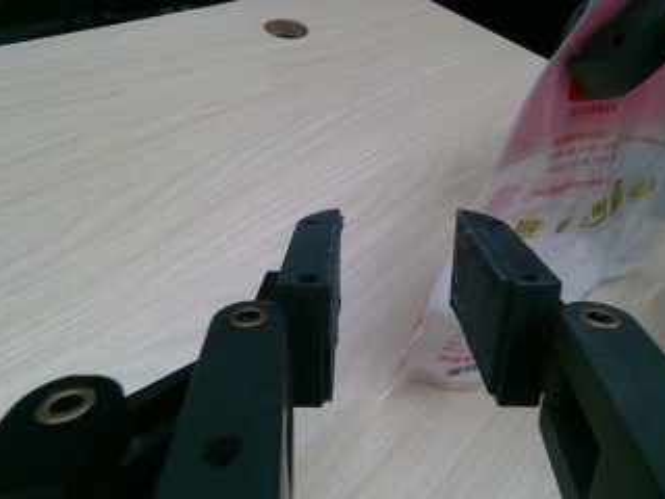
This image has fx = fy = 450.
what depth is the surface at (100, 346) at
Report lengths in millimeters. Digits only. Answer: 241
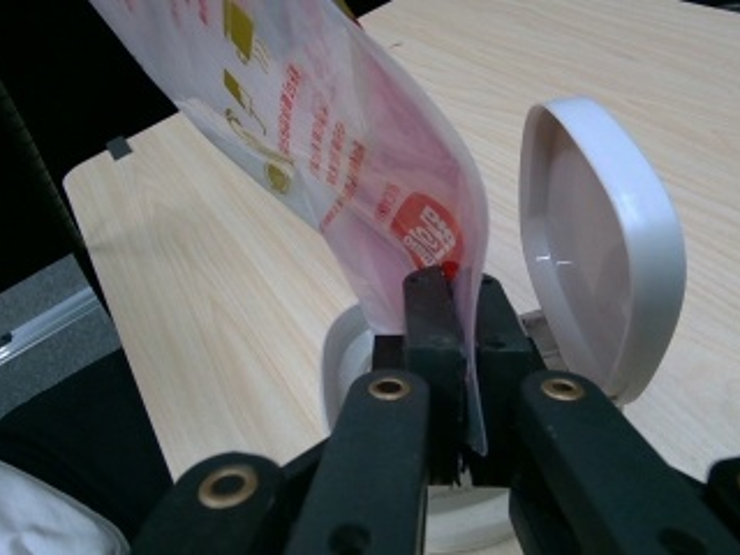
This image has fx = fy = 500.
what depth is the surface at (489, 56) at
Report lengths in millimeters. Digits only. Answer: 497
